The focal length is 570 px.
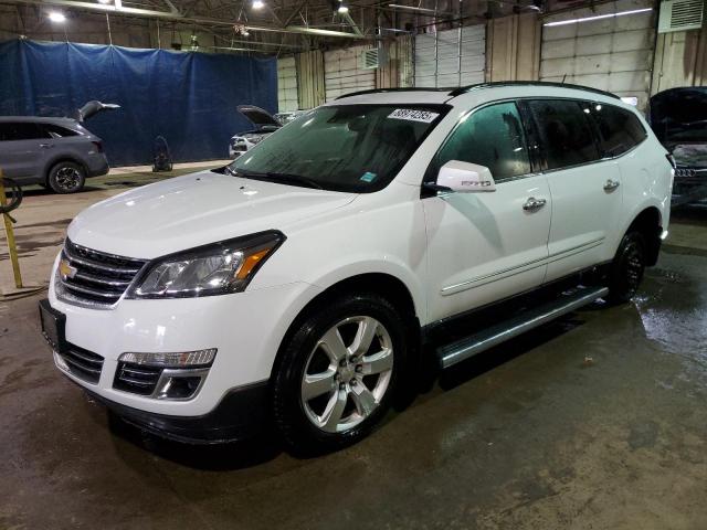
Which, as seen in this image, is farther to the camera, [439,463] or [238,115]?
[238,115]

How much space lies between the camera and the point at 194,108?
18.1 metres

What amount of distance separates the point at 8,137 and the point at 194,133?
7969mm

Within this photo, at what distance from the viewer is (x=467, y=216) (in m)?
2.89

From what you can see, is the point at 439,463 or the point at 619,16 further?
the point at 619,16

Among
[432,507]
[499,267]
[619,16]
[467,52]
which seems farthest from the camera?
[467,52]

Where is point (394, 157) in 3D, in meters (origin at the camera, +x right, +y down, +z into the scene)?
(0.21, -0.54, 2.86)

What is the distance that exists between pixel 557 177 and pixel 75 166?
1061cm

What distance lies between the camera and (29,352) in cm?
373

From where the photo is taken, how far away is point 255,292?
2160 millimetres

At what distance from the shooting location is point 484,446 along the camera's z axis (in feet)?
8.66

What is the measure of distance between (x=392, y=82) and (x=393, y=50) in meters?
1.11

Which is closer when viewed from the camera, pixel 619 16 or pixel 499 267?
pixel 499 267

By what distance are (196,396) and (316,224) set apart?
83 cm

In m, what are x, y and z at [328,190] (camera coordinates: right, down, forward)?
(-0.12, -0.36, 2.72)

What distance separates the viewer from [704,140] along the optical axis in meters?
7.32

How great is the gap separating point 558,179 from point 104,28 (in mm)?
23363

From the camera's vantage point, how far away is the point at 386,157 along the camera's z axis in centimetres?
290

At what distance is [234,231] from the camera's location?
2.28 meters

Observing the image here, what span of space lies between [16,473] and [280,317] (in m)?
1.41

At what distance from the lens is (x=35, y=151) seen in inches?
428

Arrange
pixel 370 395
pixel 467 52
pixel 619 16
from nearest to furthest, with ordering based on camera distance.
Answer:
pixel 370 395 → pixel 619 16 → pixel 467 52

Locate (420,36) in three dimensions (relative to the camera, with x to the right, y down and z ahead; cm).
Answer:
(232, -791, 1973)
